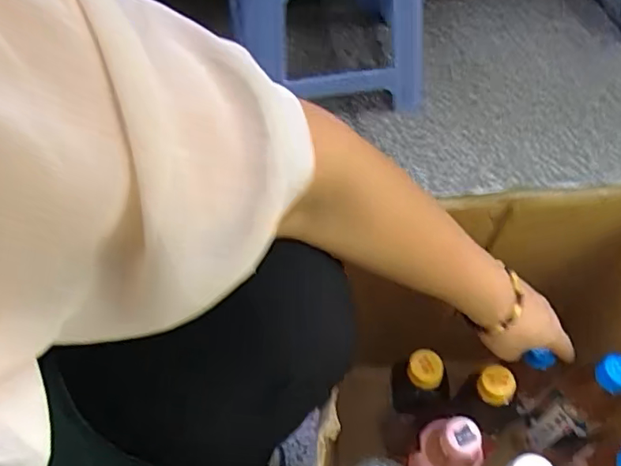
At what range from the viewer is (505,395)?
0.469 m

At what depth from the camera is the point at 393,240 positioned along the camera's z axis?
313 mm

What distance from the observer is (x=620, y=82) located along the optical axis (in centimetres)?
104.6

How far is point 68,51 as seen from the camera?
0.172 metres

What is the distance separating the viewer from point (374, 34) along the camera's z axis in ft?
3.576

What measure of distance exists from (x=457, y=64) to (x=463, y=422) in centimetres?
85.6

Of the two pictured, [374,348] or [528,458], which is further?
[374,348]

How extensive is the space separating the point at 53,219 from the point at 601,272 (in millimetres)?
489

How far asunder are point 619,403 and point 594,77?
769 mm

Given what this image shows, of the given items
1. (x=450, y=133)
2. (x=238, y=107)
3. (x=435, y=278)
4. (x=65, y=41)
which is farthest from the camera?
(x=450, y=133)

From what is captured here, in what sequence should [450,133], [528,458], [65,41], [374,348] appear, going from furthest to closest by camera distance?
[450,133], [374,348], [528,458], [65,41]

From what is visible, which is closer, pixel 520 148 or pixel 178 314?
pixel 178 314

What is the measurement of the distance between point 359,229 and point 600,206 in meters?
0.267

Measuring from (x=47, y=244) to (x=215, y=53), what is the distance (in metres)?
0.102

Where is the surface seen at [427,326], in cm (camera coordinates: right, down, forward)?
(14.7, 11.7, 66.0)

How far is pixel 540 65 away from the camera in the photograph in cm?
105.1

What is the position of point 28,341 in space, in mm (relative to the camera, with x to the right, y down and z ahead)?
(-97, 39, 200)

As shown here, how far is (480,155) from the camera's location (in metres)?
0.968

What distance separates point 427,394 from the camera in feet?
1.690

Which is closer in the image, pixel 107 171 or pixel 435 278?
pixel 107 171

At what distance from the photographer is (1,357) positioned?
19.0cm

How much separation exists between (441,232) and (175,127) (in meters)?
0.187

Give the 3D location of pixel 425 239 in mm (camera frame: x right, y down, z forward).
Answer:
(70, 5, 327)
